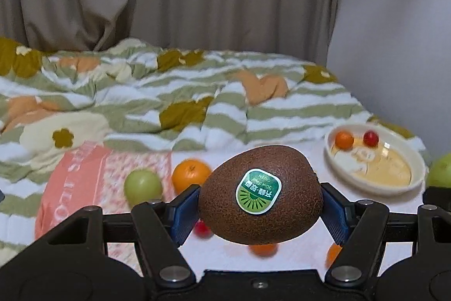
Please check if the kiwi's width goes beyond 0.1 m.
No.
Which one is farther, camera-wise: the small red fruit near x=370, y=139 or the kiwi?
The small red fruit.
